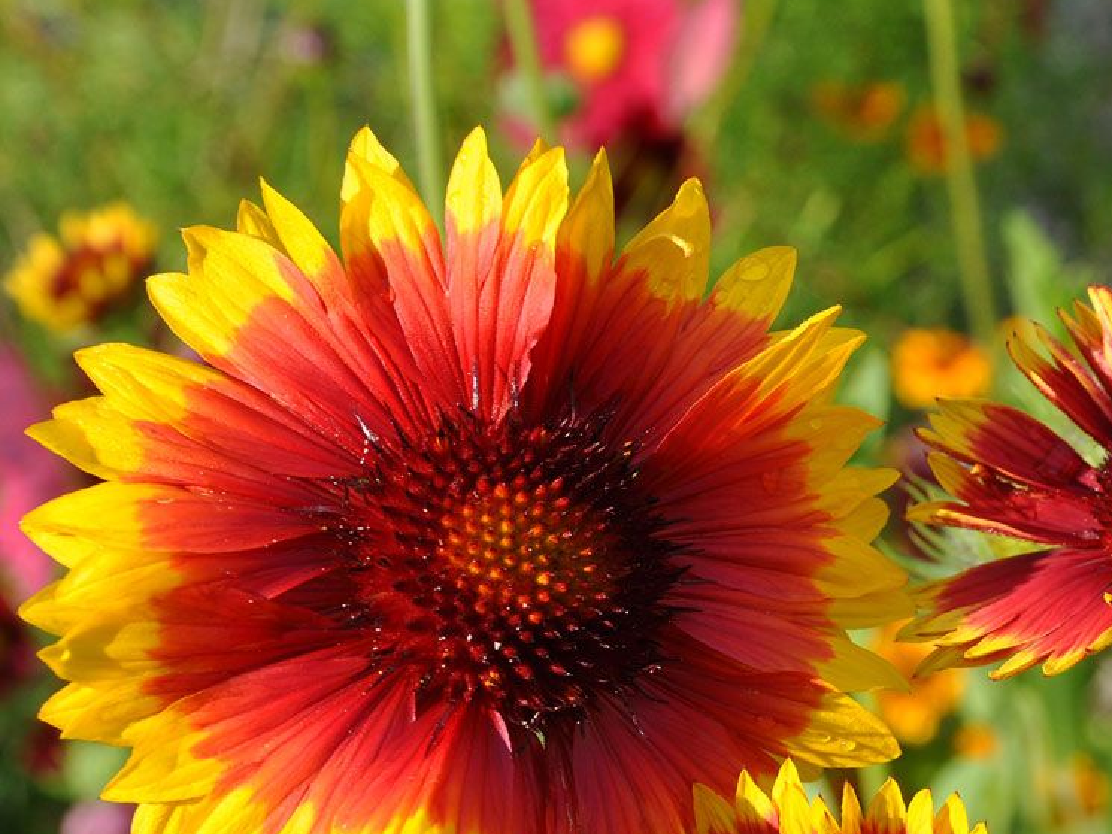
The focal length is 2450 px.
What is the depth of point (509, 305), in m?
0.235
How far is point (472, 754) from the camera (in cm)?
23.5
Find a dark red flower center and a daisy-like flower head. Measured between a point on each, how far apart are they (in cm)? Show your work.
Dark red flower center: at (509, 566), depth ≈ 24.2 cm
Daisy-like flower head: at (457, 561), depth ≈ 24.3 cm
Difference in the image plane ≈ 0.5 cm
Depth difference = 24.3 − 24.2 = 0.1 cm
Total distance = √(difference in the image plane² + depth difference²) = √(0.5² + 0.1²) = 0.5 cm
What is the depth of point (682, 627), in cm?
24.1
